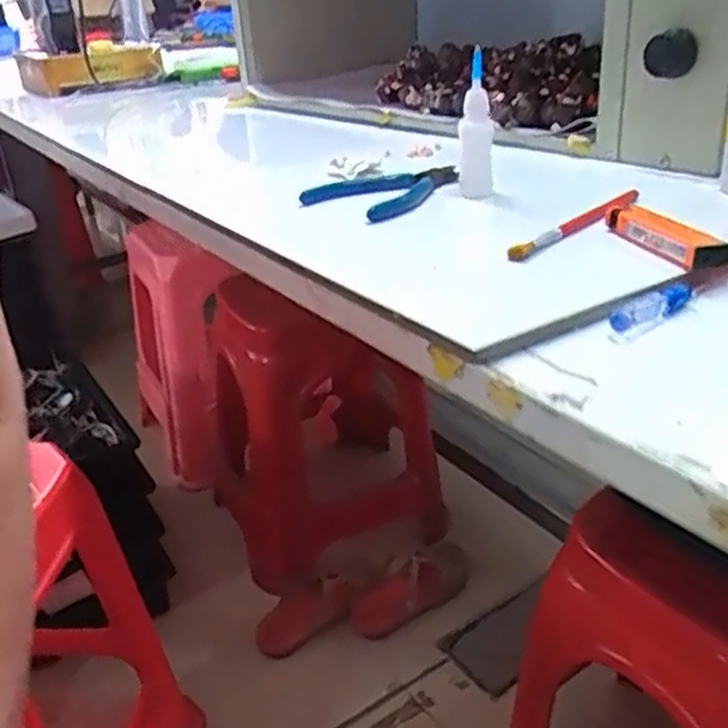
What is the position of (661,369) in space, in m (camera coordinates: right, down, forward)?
(0.152, 0.003, 0.385)

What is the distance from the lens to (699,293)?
0.352m

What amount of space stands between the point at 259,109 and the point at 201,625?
0.797 meters

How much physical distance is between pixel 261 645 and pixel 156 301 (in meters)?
0.677

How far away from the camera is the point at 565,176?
2.082ft

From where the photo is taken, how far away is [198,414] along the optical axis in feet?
4.771

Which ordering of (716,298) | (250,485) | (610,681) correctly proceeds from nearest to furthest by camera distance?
(716,298) < (610,681) < (250,485)

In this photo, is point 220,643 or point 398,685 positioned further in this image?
point 220,643

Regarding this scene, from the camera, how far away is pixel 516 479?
126.4cm

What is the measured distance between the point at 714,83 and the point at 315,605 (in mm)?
944

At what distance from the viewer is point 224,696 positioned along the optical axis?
111.3cm

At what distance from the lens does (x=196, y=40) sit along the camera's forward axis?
2093 mm

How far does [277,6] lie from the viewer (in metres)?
0.950

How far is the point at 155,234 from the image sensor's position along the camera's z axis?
1.438 metres

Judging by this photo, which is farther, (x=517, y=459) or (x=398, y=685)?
(x=517, y=459)

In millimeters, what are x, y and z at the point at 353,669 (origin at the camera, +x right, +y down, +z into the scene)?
(-15, 453, 1117)

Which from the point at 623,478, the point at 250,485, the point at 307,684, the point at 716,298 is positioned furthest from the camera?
the point at 250,485

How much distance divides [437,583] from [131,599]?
518mm

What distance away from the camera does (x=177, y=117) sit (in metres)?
1.283

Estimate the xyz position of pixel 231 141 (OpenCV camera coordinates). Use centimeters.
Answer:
(-19.7, -33.0, 112.1)

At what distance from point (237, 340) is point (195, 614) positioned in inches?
17.65

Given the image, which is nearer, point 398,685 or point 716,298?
point 716,298

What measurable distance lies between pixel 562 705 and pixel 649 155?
29.68 inches
